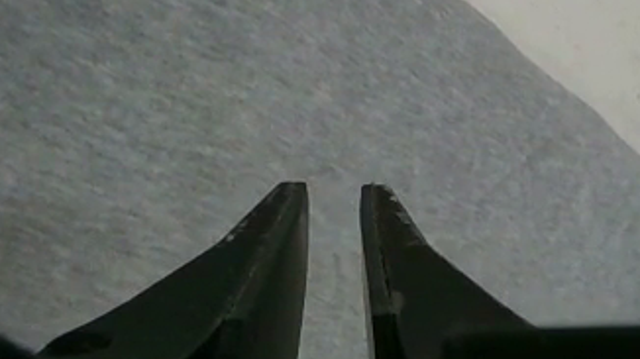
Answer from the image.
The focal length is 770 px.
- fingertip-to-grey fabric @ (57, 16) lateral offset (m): 0.07 to the left
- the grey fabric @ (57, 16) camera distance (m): 0.19
